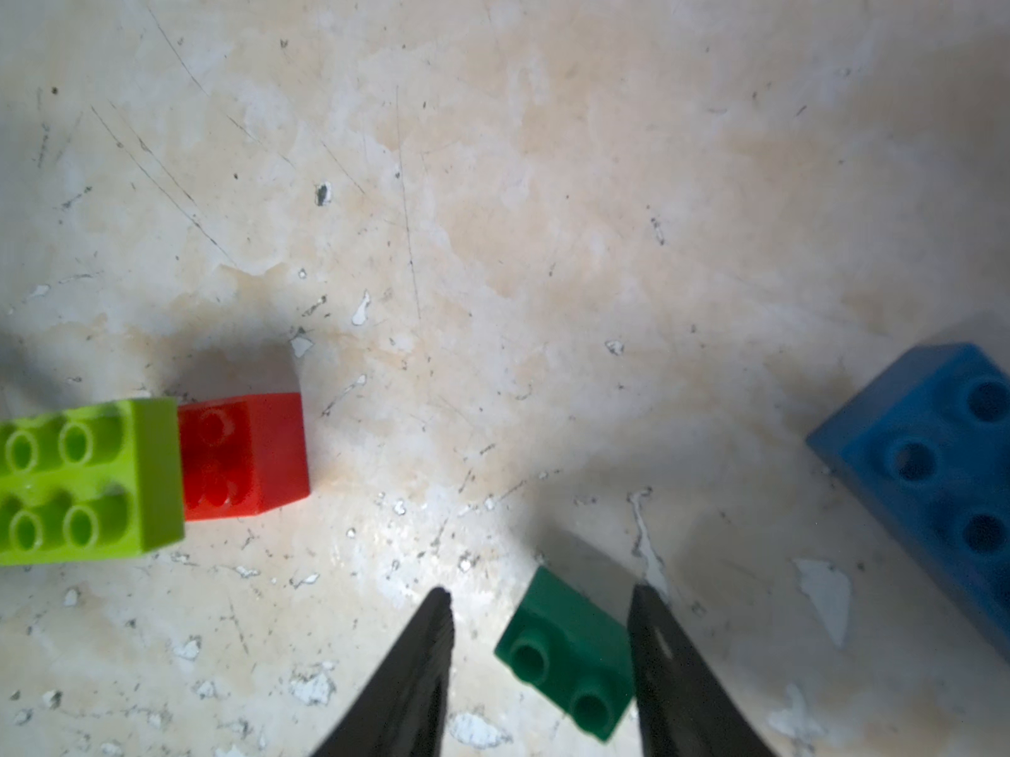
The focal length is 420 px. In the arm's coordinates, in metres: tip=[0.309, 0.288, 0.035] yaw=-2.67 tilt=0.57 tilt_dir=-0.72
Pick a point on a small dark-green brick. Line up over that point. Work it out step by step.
Small dark-green brick: at (565, 663)
Spot straight below the gripper: (536, 597)
Gap right in the image ~ 0.008 m
Gap up in the image ~ -0.012 m
Image right, in the arm's axes = (cos(yaw), sin(yaw)) = (cos(-2.67), sin(-2.67)) = (-0.891, -0.454)
Image up, in the arm's axes = (-sin(yaw), cos(yaw)) = (0.454, -0.891)
Move = gap right * image right + gap up * image up = 0.008 * (-0.891, -0.454) + (-0.012) * (0.454, -0.891) = (-0.013, 0.007) m
Target = tip + move = (0.309, 0.288) + (-0.013, 0.007) = (0.296, 0.295) m
Length of the move = sqrt((-0.013)**2 + 0.007**2) = 0.015 m
Lined up to begin with (within 0.02 m)? 0.015 < 0.02, so yes
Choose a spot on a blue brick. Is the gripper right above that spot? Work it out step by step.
Blue brick: at (985, 498)
Spot straight below the gripper: (536, 597)
Gap right in the image ~ 0.087 m
Gap up in the image ~ 0.026 m
Image right, in the arm's axes = (cos(yaw), sin(yaw)) = (cos(-2.67), sin(-2.67)) = (-0.891, -0.454)
Image up, in the arm's axes = (-sin(yaw), cos(yaw)) = (0.454, -0.891)
Move = gap right * image right + gap up * image up = 0.087 * (-0.891, -0.454) + 0.026 * (0.454, -0.891) = (-0.066, -0.063) m
Target = tip + move = (0.309, 0.288) + (-0.066, -0.063) = (0.243, 0.225) m
Length of the move = sqrt((-0.066)**2 + (-0.063)**2) = 0.091 m
Lined up (within 0.02 m)? 0.091 >= 0.02, so no
